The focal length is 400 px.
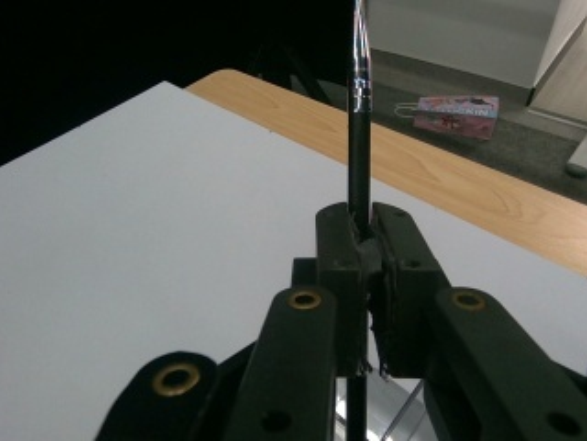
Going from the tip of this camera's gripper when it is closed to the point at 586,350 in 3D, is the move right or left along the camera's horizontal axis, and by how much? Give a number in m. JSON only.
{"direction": "right", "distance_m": 0.171}

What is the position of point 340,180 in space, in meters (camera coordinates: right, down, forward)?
(0.045, -0.037, 0.373)

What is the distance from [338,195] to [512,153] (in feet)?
4.08

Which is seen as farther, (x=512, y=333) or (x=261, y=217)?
(x=261, y=217)

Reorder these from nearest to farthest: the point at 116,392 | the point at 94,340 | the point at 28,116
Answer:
the point at 116,392 → the point at 94,340 → the point at 28,116

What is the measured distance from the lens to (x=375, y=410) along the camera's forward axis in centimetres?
23.0

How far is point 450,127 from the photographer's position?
1.43 m

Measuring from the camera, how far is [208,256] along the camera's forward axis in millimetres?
330

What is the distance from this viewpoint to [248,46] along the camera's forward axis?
1.38m

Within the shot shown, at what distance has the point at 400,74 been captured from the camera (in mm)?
1749

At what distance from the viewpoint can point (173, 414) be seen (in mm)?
52

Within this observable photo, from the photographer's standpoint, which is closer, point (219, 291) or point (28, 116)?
point (219, 291)

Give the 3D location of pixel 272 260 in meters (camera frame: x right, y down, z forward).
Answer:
(-0.016, 0.031, 0.320)

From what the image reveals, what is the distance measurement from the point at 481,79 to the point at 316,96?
0.70m

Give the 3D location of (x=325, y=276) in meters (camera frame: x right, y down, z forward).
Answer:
(0.007, 0.011, 0.079)

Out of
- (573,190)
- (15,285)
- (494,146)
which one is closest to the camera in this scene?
(15,285)

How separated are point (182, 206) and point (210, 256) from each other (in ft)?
0.22

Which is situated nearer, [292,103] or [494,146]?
[292,103]

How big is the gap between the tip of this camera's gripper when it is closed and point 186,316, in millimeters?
214

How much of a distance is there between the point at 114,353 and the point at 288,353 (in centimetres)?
26.2

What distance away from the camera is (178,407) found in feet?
0.17

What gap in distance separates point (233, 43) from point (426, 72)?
874mm

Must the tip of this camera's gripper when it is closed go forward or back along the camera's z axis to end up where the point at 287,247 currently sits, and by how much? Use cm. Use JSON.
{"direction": "forward", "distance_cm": 21.5}

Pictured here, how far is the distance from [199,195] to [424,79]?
158.5cm

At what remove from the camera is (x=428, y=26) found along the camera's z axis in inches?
62.71

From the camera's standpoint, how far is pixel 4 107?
86.0 cm

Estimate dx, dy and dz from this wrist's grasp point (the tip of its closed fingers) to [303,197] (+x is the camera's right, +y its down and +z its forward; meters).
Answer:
(-0.007, -0.027, 0.253)
